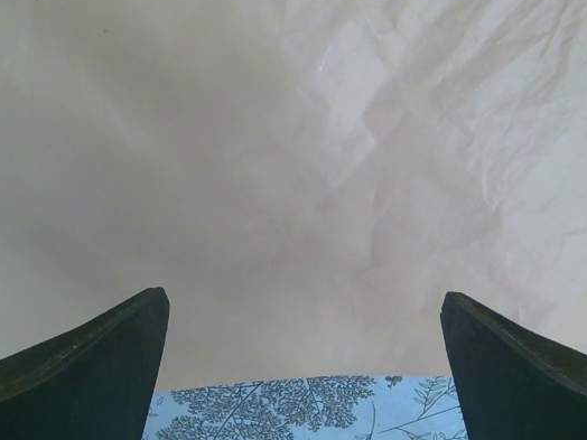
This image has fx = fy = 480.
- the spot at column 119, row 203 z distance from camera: 10 in
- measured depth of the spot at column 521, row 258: 9 in
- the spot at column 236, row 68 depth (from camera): 9 in
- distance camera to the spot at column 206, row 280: 10 in
